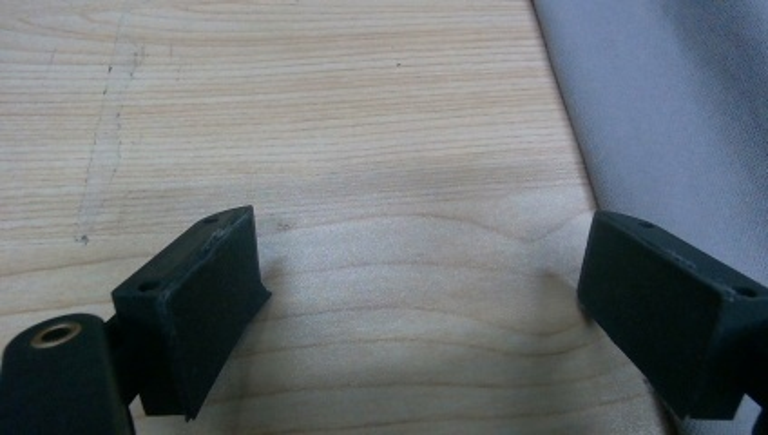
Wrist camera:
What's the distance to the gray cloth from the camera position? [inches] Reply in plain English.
The gray cloth sits about 5.1 inches away.
